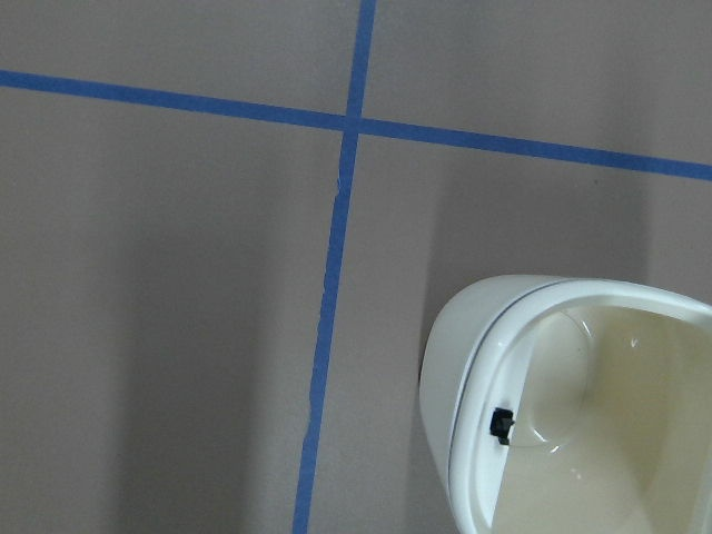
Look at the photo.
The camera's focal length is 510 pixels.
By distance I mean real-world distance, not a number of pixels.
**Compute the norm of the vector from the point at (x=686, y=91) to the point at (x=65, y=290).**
Close to 427mm.

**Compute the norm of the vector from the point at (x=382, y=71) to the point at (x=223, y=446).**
Close to 265mm.

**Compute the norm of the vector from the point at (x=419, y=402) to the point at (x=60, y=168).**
Close to 277mm.

